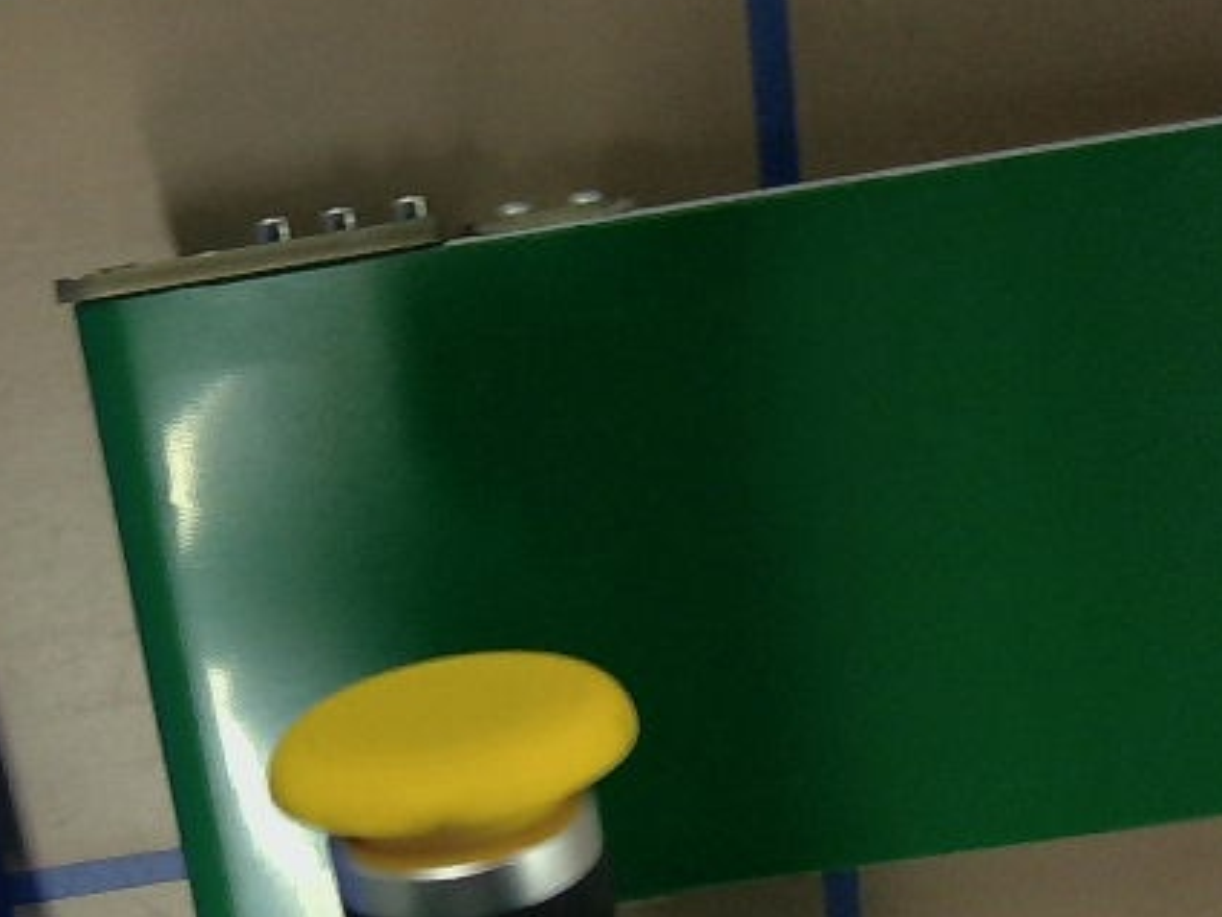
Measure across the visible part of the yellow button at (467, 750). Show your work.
Physical size ≈ 4.2 cm
Edge pixels: (281, 804), (633, 703)
Size in the image = √((633 − 281)² + (804 − 703)²) = 366 px
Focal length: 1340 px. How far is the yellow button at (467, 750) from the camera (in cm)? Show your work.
Depth = focal length × physical size ÷ size in the image = 1340 × 4.2 ÷ 366 = 15.4 cm
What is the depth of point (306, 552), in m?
0.29
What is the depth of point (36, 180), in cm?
33.8
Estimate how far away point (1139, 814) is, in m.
0.30
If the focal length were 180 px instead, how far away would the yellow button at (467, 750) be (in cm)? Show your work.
Depth = focal length × physical size ÷ size in the image = 180 × 4.2 ÷ 366 = 2.1 cm
